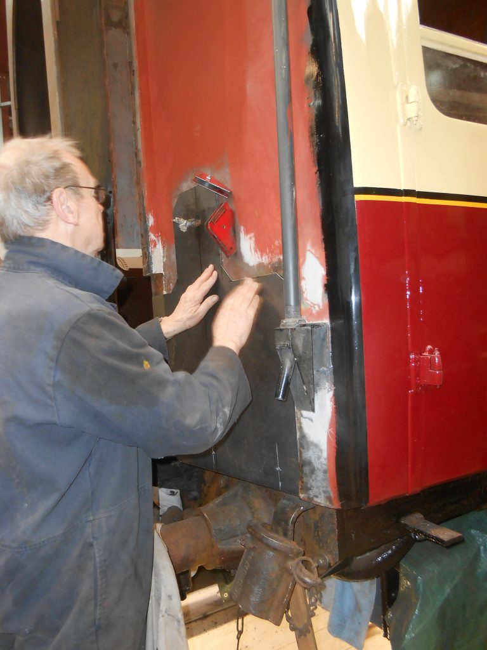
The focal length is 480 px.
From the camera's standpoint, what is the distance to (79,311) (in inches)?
42.0

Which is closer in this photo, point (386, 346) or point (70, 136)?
point (386, 346)

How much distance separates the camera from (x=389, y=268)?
4.42 ft

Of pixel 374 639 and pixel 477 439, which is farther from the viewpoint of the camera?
pixel 374 639

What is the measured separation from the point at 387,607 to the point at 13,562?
1.31 metres

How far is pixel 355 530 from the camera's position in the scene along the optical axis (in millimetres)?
1460

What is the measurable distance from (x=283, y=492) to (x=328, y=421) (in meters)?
0.36

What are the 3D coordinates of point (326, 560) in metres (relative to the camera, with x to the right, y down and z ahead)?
(0.25, 0.71, 1.44)

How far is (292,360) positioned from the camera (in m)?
1.37

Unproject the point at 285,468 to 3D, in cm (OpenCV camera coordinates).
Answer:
(13, 44, 148)

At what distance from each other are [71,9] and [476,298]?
6.53 ft

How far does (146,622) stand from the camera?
1.36 m

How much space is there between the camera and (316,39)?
1306 millimetres

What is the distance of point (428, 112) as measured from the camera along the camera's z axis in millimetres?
1459

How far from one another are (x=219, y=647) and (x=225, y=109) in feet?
8.41

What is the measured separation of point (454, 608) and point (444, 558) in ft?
0.51

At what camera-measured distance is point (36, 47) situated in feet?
7.61

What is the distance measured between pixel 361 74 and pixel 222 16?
0.59 meters

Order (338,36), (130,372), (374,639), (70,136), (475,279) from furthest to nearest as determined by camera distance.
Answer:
(374,639) > (70,136) > (475,279) > (338,36) > (130,372)

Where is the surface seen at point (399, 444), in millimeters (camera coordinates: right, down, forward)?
(447, 343, 1373)

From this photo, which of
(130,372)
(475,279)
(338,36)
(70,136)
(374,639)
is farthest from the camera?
(374,639)

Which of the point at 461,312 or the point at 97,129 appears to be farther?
the point at 97,129

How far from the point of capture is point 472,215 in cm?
153
